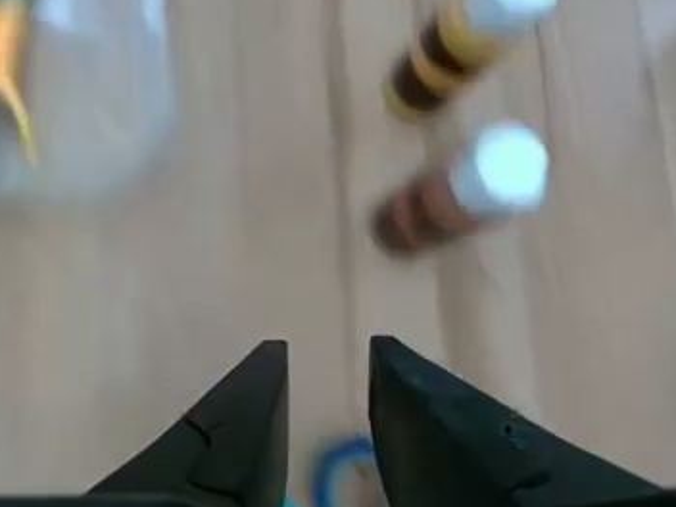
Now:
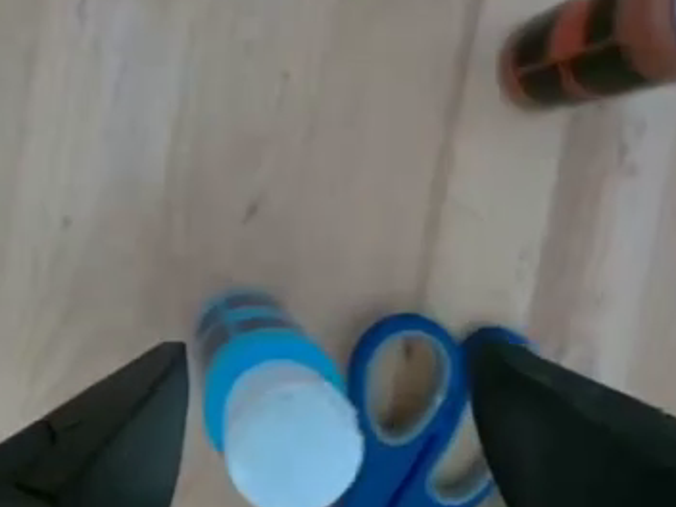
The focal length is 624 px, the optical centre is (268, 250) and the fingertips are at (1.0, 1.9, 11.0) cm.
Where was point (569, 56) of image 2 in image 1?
[406, 222]
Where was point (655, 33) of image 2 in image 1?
[444, 205]
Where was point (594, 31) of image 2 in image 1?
[415, 205]
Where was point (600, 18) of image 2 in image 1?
[416, 196]
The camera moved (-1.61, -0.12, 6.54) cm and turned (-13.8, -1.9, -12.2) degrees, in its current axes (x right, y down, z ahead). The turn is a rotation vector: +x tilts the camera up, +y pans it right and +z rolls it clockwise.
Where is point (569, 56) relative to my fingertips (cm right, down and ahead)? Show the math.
Same point in image 1: (406, 222)
Lens distortion: small
Without the rotation = (406, 222) rotated by (13.8, 1.9, 12.2) degrees = (452, 101)
Parallax in x = 452 - 569 = -117 px
Pixels from centre = 452 - 268 = 184 px
Depth = (focal length * move right - pixels from centre * move ahead) / parallax = (624 * (-1.61) - 184 * 6.54) / (-117) = (-1004.64 - 1203.36) / (-117) = -2208 / (-117) = 18.9 cm
Right of the camera = (x - centre x) * depth / focal length = (569 - 268) * 18.9 / 624 = 9.1 cm
Down from the camera = (y - centre y) * depth / focal length = (56 - 250) * 18.9 / 624 = -5.9 cm
Offset = (right, down, depth) - fingertips = (9.1, -5.9, 18.9) - (1.0, 1.9, 11.0) = (8.1, -7.8, 7.9) cm
Between the fingers? no
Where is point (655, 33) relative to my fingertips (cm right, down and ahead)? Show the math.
Same point in image 1: (444, 205)
Lens distortion: small
Without the rotation = (444, 205) rotated by (13.8, 1.9, 12.2) degrees = (496, 92)
Parallax in x = 496 - 655 = -159 px
Pixels from centre = 496 - 268 = 228 px
Depth = (focal length * move right - pixels from centre * move ahead) / parallax = (624 * (-1.61) - 228 * 6.54) / (-159) = (-1004.64 - 1491.12) / (-159) = -2495.76 / (-159) = 15.7 cm
Right of the camera ≈ 9.9 cm
Down from the camera ≈ -5.5 cm
Offset = (right, down, depth) - fingertips = (9.9, -5.5, 15.7) - (1.0, 1.9, 11.0) = (8.9, -7.4, 4.7) cm
Between the fingers? no
